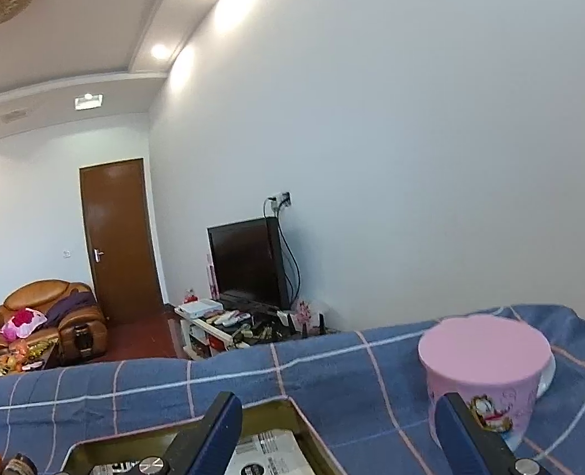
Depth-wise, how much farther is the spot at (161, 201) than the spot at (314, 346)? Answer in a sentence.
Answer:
The camera's distance to the spot at (161, 201) is greater than its distance to the spot at (314, 346) by 355.2 cm.
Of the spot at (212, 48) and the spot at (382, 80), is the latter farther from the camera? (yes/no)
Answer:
no
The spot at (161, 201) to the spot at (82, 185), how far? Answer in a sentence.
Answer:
The actual distance between the spot at (161, 201) and the spot at (82, 185) is close to 116.3 cm.
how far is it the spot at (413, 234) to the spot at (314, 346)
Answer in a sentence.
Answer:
As the crow flies, the spot at (413, 234) to the spot at (314, 346) is 88.4 cm.
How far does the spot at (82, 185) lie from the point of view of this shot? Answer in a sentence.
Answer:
The spot at (82, 185) lies at roughly 374.8 cm from the camera.
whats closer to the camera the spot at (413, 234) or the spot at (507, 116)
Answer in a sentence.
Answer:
Between the spot at (413, 234) and the spot at (507, 116), the one more in the foreground is the spot at (507, 116).
